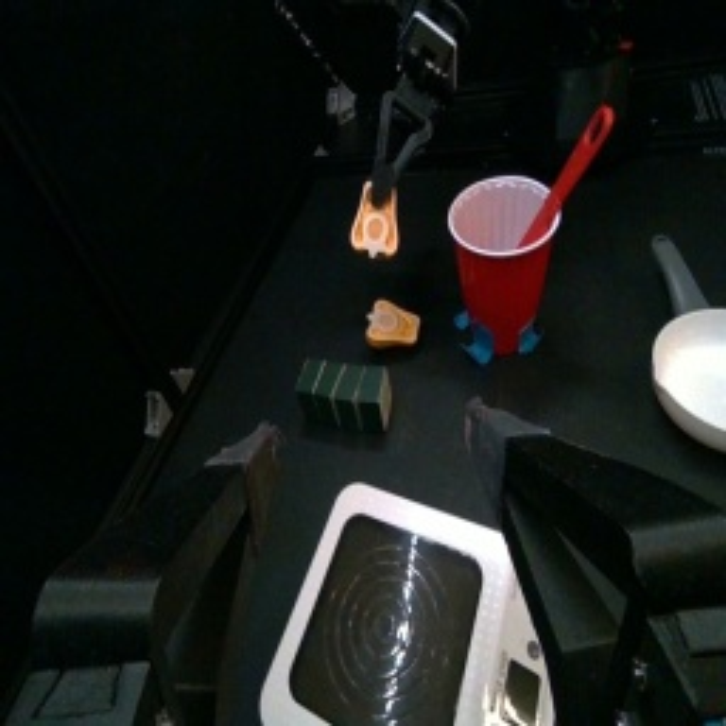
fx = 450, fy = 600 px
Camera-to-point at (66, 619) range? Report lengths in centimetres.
6.9 cm
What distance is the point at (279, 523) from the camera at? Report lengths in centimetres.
39.6 cm
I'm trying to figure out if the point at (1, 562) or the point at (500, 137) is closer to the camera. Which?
the point at (1, 562)
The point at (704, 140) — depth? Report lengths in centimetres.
56.3 cm
